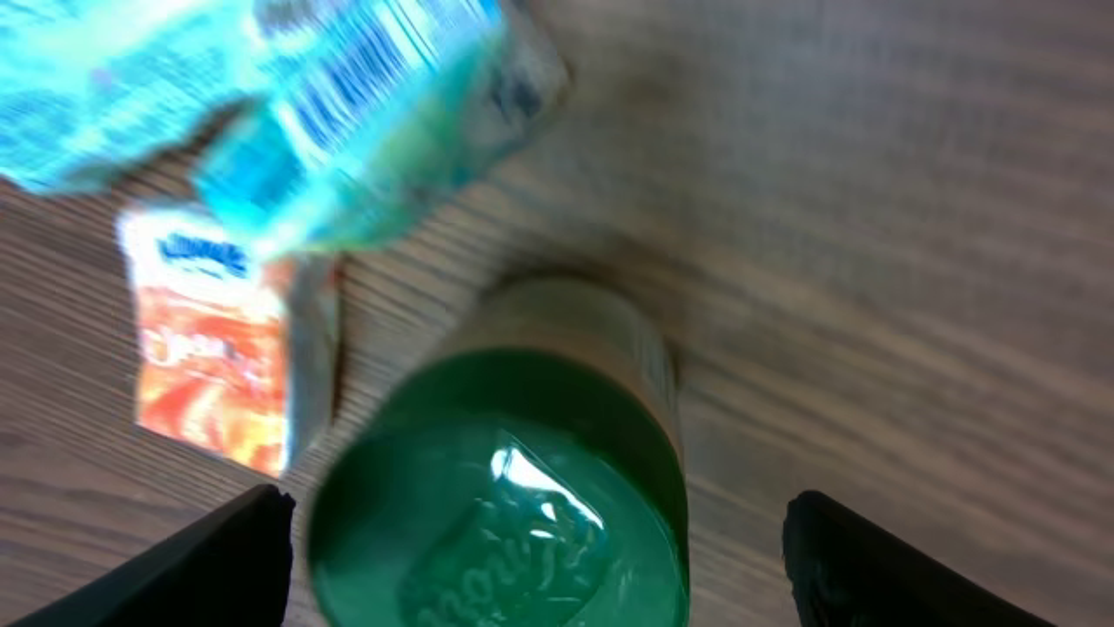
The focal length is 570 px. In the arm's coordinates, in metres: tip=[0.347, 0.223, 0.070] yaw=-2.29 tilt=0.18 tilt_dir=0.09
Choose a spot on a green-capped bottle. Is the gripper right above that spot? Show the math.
Green-capped bottle: pixel (500, 511)
Going straight down, the gripper lands at: (550, 518)
Error right in the picture ≈ -0.007 m
Error up in the picture ≈ 0.008 m
Picture right, in the arm's axes = (cos(yaw), sin(yaw)) = (cos(-2.29), sin(-2.29)) = (-0.659, -0.752)
Picture up, in the arm's axes = (-sin(yaw), cos(yaw)) = (0.752, -0.659)
Move = error right × picture right + error up × picture up = -0.007 × (-0.659, -0.752) + 0.008 × (0.752, -0.659) = (0.011, 0.000) m
Goal = tip + move = (0.347, 0.223) + (0.011, 0.000) = (0.358, 0.223) m
Length of the move = √(0.011² + 0.000²) = 0.011 m
Lined up (within 0.02 m)? 0.011 < 0.02, so yes
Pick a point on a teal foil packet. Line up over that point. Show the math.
Teal foil packet: pixel (430, 79)
Going straight down, the gripper lands at: (550, 518)
Error right in the picture ≈ -0.026 m
Error up in the picture ≈ 0.072 m
Picture right, in the arm's axes = (cos(yaw), sin(yaw)) = (cos(-2.29), sin(-2.29)) = (-0.659, -0.752)
Picture up, in the arm's axes = (-sin(yaw), cos(yaw)) = (0.752, -0.659)
Move = error right × picture right + error up × picture up = -0.026 × (-0.659, -0.752) + 0.072 × (0.752, -0.659) = (0.071, -0.028) m
Goal = tip + move = (0.347, 0.223) + (0.071, -0.028) = (0.418, 0.195) m
Length of the move = √(0.071² + (-0.028)²) = 0.076 m
Already lined up (within 0.02 m)? 0.076 ≥ 0.02, so no
